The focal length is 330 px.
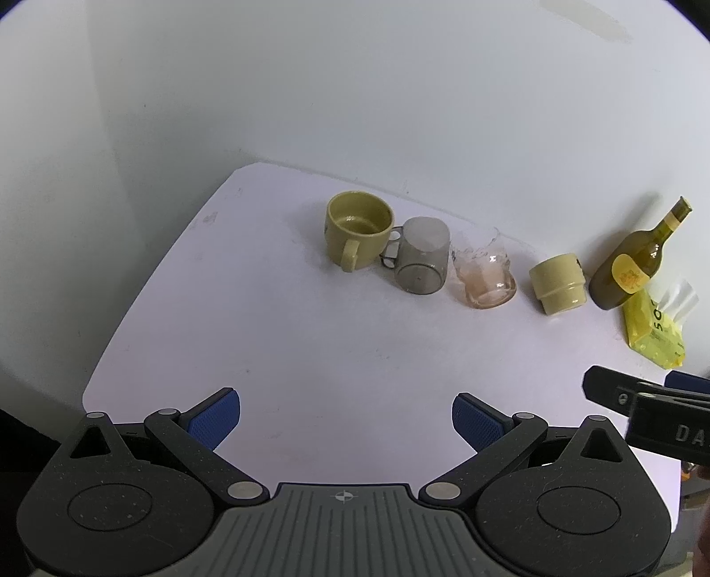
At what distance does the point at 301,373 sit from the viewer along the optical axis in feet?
1.195

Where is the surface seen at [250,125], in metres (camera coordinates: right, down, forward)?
(-0.155, -0.309, 0.471)

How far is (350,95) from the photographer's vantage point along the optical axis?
39.5 centimetres

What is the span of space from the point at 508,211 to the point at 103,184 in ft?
2.747

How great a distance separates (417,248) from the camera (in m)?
0.401

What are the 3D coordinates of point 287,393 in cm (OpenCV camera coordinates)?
(-6.3, 8.5, 35.1)

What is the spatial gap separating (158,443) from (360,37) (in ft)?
1.499

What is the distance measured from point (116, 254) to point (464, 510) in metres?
0.936

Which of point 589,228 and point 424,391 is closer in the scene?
point 424,391

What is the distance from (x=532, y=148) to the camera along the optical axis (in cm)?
37.9

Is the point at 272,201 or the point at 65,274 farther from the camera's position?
the point at 65,274

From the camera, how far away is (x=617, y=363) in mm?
442

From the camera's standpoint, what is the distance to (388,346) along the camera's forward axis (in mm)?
395

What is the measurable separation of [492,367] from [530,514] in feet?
1.268

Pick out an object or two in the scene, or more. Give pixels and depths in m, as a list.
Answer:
- white counter (311, 355): 0.375 m

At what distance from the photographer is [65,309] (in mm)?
584

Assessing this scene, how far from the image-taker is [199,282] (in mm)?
400

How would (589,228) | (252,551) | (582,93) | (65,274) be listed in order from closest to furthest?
(252,551)
(582,93)
(589,228)
(65,274)
